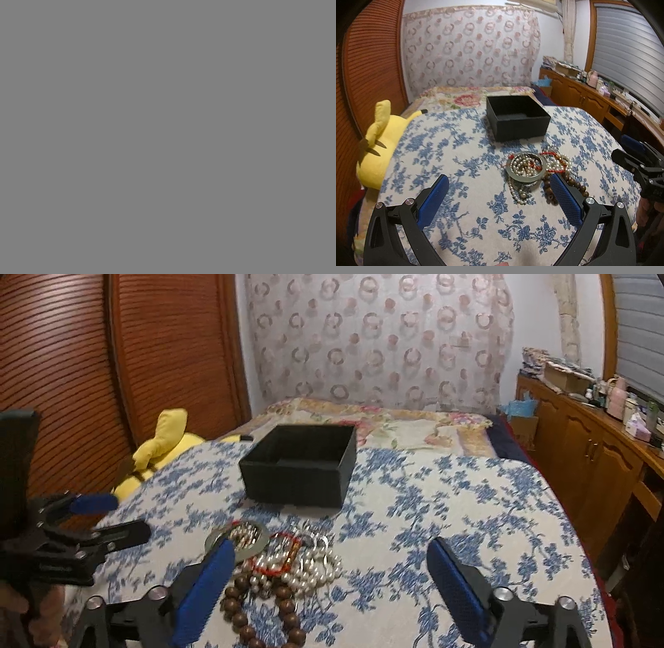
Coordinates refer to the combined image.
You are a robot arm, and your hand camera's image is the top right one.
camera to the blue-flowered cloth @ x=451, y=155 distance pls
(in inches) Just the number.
9.4

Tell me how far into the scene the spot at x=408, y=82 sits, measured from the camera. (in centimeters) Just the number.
158.3

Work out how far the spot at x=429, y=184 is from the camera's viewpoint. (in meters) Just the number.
0.184

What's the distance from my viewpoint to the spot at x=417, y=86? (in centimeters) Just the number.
168.9

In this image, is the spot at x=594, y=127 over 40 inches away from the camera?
No

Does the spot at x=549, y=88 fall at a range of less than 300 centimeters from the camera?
Yes

